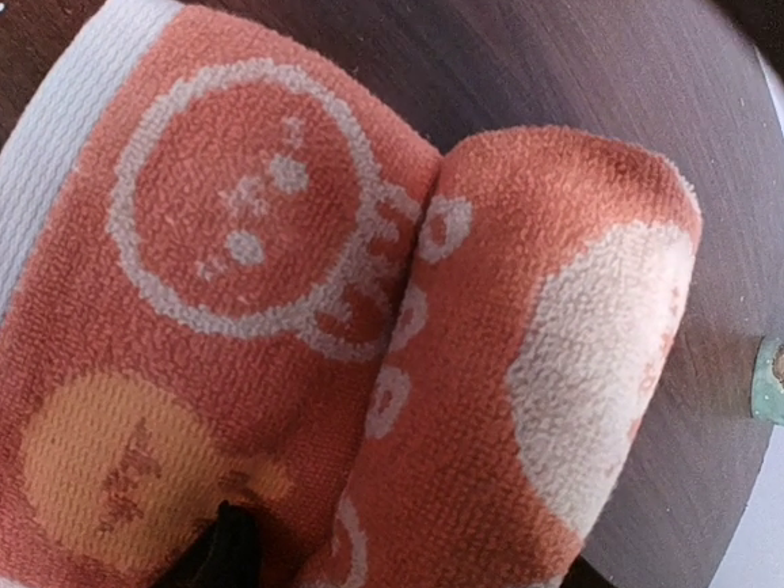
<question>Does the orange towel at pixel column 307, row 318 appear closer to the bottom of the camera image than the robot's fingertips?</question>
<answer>No</answer>
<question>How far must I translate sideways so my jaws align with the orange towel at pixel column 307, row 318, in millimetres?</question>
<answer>Left by 13 millimetres</answer>
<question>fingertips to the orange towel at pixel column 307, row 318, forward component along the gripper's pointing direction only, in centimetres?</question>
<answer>1.0 centimetres</answer>
